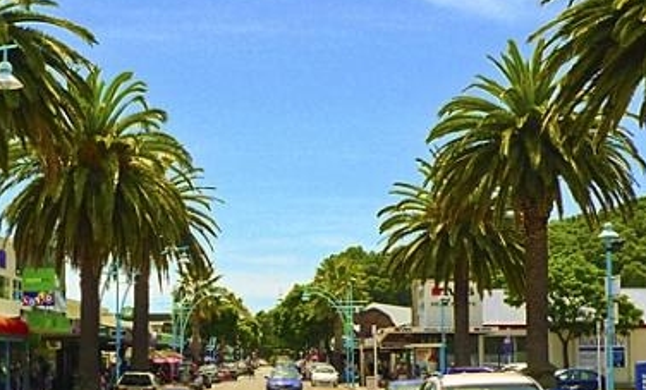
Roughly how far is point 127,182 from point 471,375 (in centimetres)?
3141

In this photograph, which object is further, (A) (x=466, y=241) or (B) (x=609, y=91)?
(A) (x=466, y=241)

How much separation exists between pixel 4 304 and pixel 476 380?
164ft

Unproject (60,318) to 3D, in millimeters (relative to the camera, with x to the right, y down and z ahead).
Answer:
(-11447, 5405, 57466)

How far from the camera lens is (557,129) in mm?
39042

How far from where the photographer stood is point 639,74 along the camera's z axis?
26.7 m

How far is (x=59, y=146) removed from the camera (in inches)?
1260

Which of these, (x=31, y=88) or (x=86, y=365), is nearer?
(x=31, y=88)

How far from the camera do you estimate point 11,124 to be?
29919 millimetres

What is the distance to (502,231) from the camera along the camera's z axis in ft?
169

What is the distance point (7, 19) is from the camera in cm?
3030

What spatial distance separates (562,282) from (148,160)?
106 ft

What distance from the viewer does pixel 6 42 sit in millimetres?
29048

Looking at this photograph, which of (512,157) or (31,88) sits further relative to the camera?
(512,157)

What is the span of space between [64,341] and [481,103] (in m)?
35.6

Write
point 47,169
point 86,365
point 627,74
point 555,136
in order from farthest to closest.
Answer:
1. point 86,365
2. point 555,136
3. point 47,169
4. point 627,74

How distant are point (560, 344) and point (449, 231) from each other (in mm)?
33394

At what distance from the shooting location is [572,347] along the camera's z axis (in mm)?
79580

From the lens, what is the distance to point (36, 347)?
61.2 metres

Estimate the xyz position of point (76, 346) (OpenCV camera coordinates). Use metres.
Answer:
(-14.09, 8.64, 75.20)

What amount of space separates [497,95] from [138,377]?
22.3m

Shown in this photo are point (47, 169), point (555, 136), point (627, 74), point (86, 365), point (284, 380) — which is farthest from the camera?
point (284, 380)

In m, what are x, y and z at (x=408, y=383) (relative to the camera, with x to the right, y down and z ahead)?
(2.06, 4.59, 32.22)
